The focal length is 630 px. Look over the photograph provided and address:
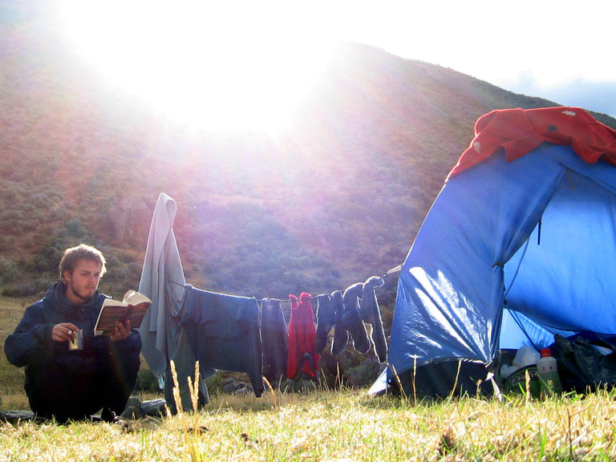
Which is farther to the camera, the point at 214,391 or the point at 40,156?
the point at 40,156

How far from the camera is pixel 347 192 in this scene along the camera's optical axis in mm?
28737

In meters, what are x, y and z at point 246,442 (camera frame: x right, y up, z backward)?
(-0.25, -0.86, -2.55)

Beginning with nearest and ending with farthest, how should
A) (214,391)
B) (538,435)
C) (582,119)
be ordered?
1. (538,435)
2. (582,119)
3. (214,391)

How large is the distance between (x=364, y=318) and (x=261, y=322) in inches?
36.6

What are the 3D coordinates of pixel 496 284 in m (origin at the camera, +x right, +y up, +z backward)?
(1.36, -0.38, -4.54)

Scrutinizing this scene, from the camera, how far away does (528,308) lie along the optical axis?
21.3 ft

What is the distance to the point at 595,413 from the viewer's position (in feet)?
7.89

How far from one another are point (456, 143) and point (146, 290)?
33.4 meters

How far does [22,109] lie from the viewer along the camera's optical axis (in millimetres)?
29920

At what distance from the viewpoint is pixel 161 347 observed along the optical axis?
5608 millimetres

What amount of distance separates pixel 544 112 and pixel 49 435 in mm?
4483

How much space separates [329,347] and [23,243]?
46.3ft

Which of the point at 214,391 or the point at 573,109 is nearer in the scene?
the point at 573,109

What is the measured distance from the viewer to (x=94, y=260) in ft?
15.4

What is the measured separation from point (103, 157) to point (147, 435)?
26893 millimetres

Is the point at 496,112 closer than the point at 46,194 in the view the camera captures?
Yes

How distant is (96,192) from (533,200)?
22.3 metres

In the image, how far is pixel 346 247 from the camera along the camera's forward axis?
75.9 ft

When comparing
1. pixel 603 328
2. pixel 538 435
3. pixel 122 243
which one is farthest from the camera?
pixel 122 243

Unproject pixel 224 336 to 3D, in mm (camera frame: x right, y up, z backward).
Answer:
(-757, -953, -5690)

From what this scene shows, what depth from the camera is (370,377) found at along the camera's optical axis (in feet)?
26.8

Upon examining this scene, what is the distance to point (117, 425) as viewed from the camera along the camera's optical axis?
343 cm
